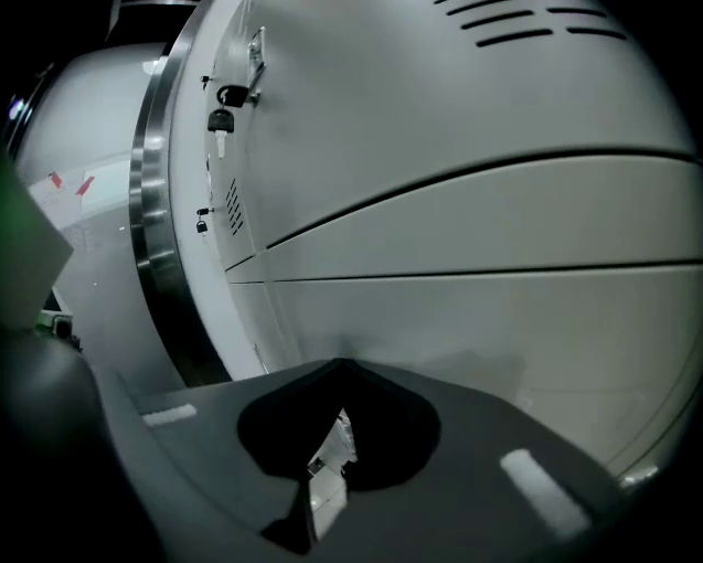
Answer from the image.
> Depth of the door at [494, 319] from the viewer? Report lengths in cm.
It's about 4.5 centimeters away.
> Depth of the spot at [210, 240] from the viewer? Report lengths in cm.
It's about 34.6 centimeters away.
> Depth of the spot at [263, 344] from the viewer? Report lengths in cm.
It's about 27.9 centimeters away.
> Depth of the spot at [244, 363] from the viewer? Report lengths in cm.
It's about 40.1 centimeters away.
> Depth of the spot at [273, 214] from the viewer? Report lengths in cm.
It's about 11.4 centimeters away.
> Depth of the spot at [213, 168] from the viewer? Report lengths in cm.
It's about 23.1 centimeters away.
